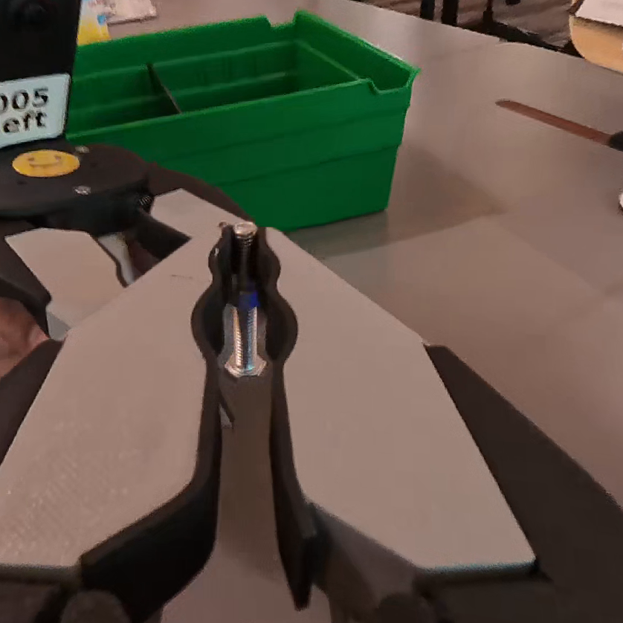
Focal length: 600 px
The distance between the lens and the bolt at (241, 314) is 13 centimetres.
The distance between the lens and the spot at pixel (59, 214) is 21 centimetres.
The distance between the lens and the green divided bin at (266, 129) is 36 centimetres.
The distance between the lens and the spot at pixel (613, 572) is 7 centimetres.
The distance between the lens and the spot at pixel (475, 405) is 9 centimetres.
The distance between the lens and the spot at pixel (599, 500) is 8 centimetres.
